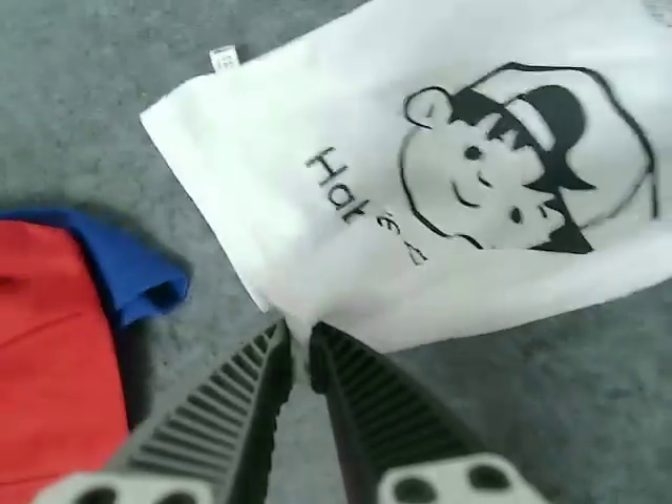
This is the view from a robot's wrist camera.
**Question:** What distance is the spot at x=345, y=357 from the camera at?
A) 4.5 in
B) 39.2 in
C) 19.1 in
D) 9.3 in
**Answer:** A

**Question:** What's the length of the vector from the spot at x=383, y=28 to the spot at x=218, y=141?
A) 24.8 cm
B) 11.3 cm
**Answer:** B

